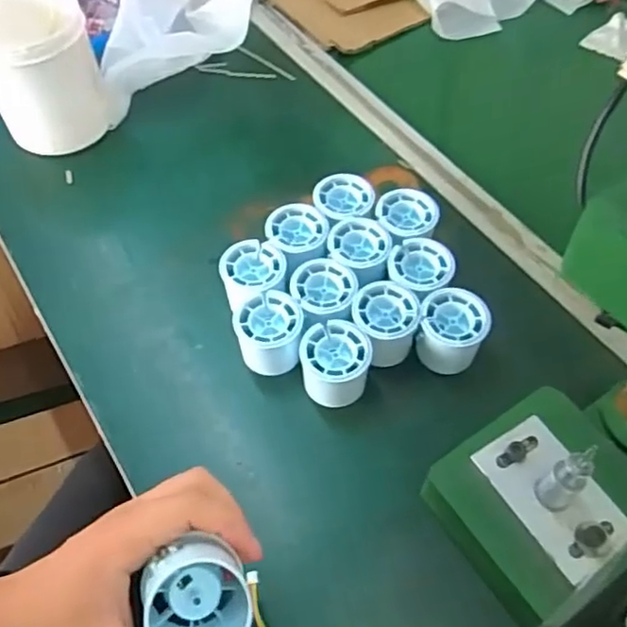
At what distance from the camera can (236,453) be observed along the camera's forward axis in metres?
0.507

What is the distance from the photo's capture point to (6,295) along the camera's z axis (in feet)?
3.354

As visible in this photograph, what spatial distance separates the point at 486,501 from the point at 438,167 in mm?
370

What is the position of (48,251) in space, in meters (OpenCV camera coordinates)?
(-0.260, -0.061, 0.621)

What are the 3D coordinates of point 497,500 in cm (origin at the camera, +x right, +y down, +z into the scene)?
(12.4, 12.7, 42.7)

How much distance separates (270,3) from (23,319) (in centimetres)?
63.8

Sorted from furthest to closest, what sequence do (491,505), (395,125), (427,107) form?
(427,107), (395,125), (491,505)

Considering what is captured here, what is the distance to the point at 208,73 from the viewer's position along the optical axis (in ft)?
2.509

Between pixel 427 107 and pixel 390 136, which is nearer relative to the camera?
pixel 390 136

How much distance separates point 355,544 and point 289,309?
18.9cm

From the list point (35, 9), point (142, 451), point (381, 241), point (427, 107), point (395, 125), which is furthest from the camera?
point (427, 107)

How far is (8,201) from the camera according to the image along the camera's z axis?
2.148 ft

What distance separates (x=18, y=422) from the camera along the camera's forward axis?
1108 mm

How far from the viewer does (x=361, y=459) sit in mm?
502

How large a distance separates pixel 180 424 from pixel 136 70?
40.8 cm

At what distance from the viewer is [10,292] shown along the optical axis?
102.0 centimetres

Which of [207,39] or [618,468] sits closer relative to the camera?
[618,468]

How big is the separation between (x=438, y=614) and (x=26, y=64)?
0.582m

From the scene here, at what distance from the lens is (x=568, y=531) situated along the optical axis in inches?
16.15

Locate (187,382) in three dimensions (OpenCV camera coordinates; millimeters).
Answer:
(-107, 59, 536)

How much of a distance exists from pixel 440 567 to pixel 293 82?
1.822 feet

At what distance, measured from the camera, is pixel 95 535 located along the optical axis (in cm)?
33.6

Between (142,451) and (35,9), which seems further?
(35,9)
